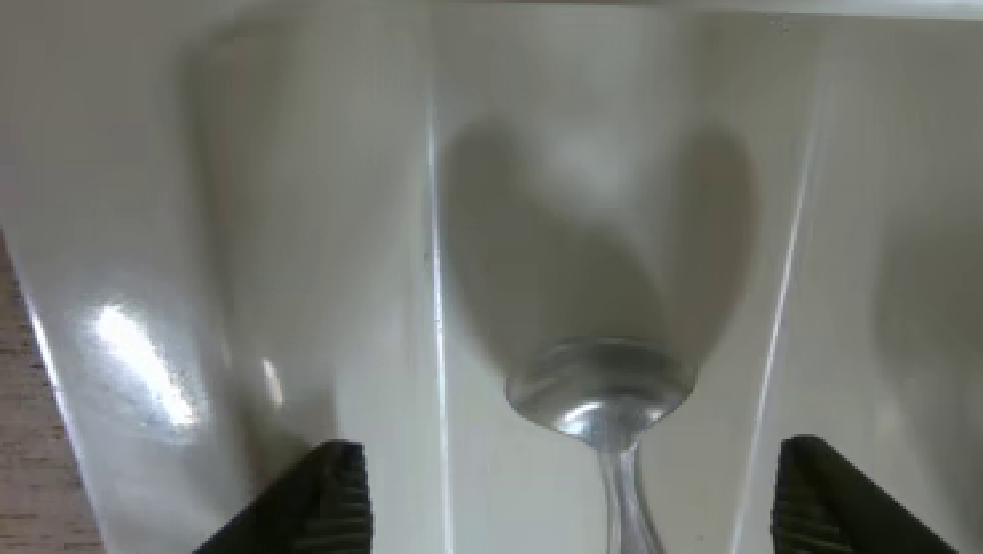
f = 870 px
Tell me whether the jaws would still fall short of the spoon at column 595, row 387 once pushed 65 mm along their axis.
Options: No | Yes
No
